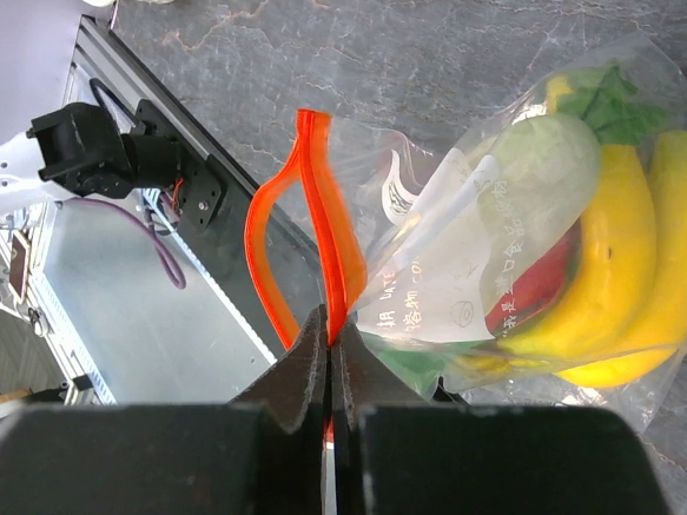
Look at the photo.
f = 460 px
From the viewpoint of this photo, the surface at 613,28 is 28 centimeters away.
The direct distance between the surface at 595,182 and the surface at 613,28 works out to 15 centimeters.
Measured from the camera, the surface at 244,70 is 48 centimeters away.
